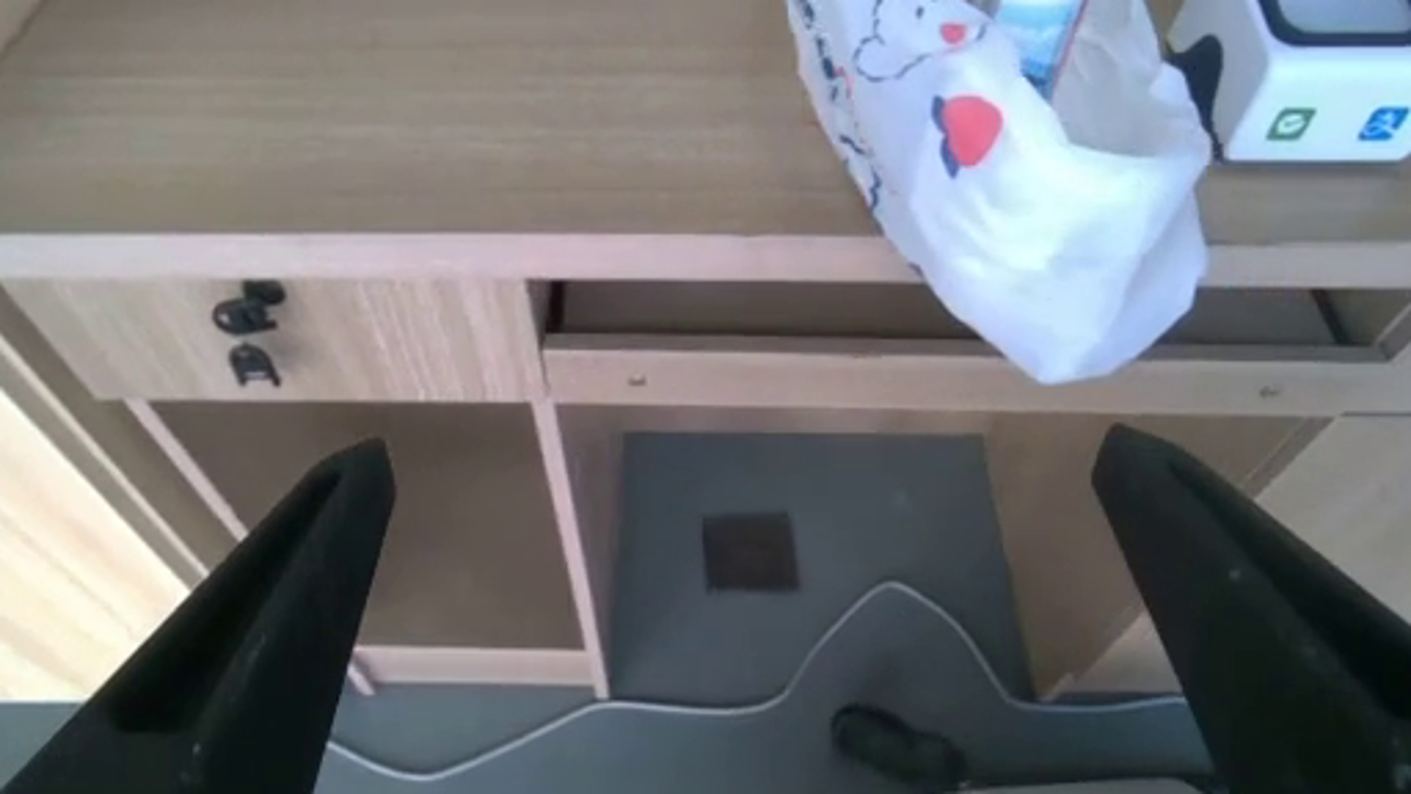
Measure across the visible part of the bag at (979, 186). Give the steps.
Real span ≈ 14.5 cm
Edges: (858, 186), (1194, 186)
Span in the image = 1194 - 858 = 336 px
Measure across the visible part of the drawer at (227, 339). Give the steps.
Real span ≈ 28.5 cm
Edges: (47, 338), (535, 341)
Span in the image = √((535 - 47)² + (341 - 338)²) = 488 px
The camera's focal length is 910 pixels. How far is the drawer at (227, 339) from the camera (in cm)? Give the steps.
Distance = focal length · real span / span in the image = 910 · 28.5 / 488 = 53.1 cm
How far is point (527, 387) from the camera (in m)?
0.56
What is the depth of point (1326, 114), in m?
0.43
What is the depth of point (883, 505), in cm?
116.2
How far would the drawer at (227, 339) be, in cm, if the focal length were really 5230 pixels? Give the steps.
Distance = focal length · real span / span in the image = 5230 · 28.5 / 488 = 305.4 cm
